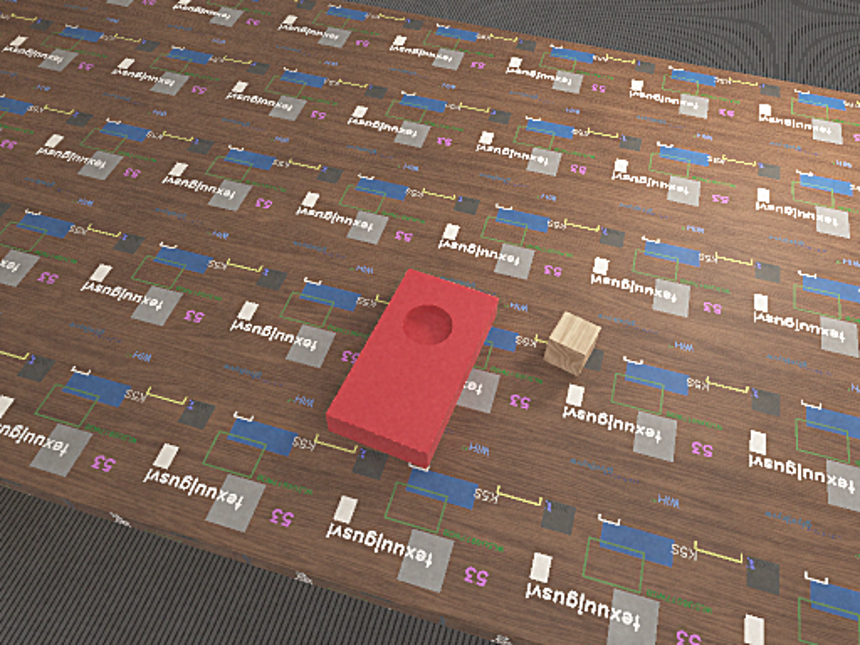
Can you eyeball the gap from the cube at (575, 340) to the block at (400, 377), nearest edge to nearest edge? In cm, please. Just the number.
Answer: 5.8
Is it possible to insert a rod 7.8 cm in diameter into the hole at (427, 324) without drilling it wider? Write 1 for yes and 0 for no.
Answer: 0
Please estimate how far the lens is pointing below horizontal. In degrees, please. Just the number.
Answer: 54
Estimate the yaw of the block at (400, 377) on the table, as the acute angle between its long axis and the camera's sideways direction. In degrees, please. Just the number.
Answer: 67
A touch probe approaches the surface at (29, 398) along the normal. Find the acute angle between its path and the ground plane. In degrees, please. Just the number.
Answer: 90
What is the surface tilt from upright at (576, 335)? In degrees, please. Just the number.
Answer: 90
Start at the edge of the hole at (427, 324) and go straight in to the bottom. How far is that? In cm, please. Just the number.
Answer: 1.3
